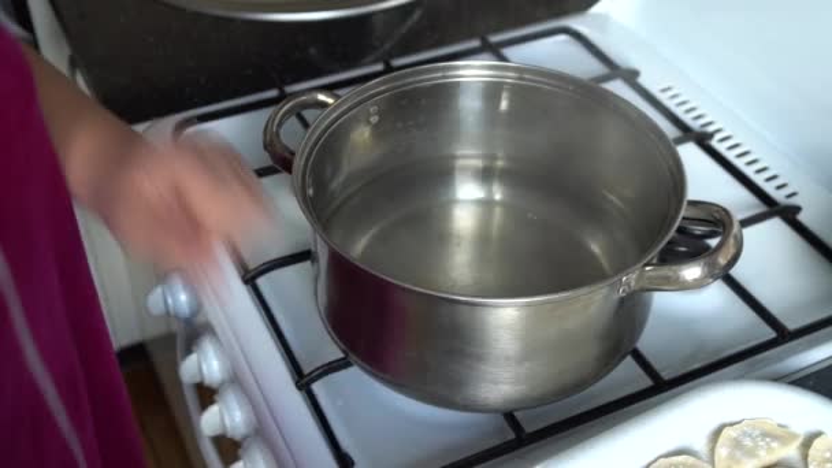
Before I pick it up, is the stainless steel pot wider than 15 cm? Return a boolean. Answer: True
Before I pick it up, is the stove knob seen at <229, 415> wider than 5.9 cm? Return a boolean. Answer: False
Estimate depth: the pot rim. (Unit: cm) Answer: 95.0 cm
